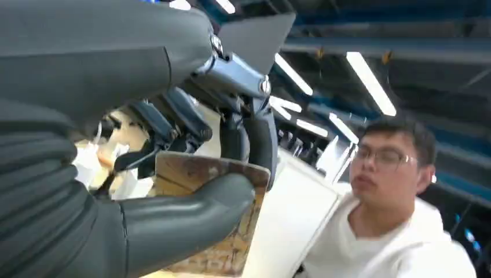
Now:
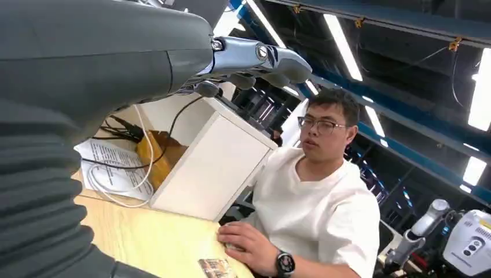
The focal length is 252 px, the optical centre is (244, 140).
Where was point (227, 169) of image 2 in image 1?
[295, 223]
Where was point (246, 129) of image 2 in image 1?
[314, 176]
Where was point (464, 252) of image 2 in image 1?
out of view
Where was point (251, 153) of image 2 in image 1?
[319, 203]
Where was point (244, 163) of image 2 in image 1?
[312, 214]
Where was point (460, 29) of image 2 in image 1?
out of view
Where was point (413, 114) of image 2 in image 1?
[462, 143]
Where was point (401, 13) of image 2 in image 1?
[431, 44]
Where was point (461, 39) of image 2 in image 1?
out of view
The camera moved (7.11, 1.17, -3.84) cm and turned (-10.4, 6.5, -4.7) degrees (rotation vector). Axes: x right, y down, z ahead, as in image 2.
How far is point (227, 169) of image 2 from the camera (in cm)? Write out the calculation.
Same point in image 1: (295, 223)
Lens distortion: small
Corrected for the turn = (295, 223) rotated by (10.4, -6.5, 4.7) degrees = (260, 176)
Shift in x = 260 - 227 = 33 px
Pixels from centre = 260 - 244 = 16 px
Depth = (focal length * move right - pixels from centre * move ahead) / shift = (252 * 7.11 - 16 * (-3.84)) / 33 = (1791.72 - (-61.44)) / 33 = 1853.16 / 33 = 56.2 cm
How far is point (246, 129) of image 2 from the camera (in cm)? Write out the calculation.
Same point in image 1: (314, 176)
Lens distortion: small
Corrected for the turn = (314, 176) rotated by (10.4, -6.5, 4.7) degrees = (282, 134)
Shift in x = 282 - 246 = 36 px
Pixels from centre = 282 - 244 = 38 px
Depth = (focal length * move right - pixels from centre * move ahead) / shift = (252 * 7.11 - 38 * (-3.84)) / 36 = (1791.72 - (-145.92)) / 36 = 1937.64 / 36 = 53.8 cm
